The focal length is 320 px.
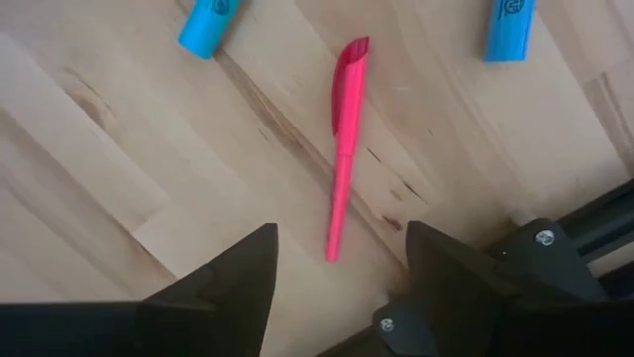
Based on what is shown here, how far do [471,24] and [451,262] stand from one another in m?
0.14

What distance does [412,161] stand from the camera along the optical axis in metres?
0.20

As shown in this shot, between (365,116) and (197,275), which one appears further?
(365,116)

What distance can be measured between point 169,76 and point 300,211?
11.4 centimetres

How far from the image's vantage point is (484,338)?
0.217 ft

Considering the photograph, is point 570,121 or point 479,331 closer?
point 479,331

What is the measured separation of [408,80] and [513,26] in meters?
0.05

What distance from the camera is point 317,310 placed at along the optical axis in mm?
240

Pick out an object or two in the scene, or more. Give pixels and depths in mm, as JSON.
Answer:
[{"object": "pink marker", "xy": [343, 139], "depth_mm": 185}, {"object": "black frame rail", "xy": [604, 220], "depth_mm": 188}]

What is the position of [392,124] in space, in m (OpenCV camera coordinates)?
(0.045, -0.033, 0.187)

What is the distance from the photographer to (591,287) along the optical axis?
0.18 m

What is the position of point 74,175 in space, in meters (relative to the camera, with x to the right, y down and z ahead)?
(-0.163, -0.004, 0.214)

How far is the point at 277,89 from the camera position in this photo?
7.25 inches

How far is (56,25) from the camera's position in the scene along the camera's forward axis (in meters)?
0.18

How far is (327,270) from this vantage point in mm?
227

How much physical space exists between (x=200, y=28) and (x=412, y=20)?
0.11 metres

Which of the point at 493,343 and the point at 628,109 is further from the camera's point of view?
the point at 628,109

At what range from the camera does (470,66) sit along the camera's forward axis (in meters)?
0.17
